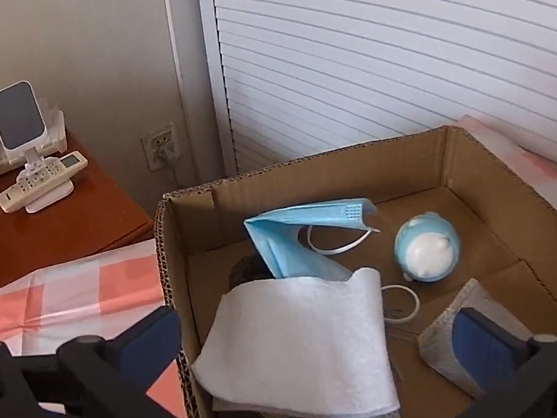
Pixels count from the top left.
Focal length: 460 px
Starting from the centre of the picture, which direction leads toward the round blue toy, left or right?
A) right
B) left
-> A) right
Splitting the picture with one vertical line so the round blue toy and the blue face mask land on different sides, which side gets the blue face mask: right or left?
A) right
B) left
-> B) left
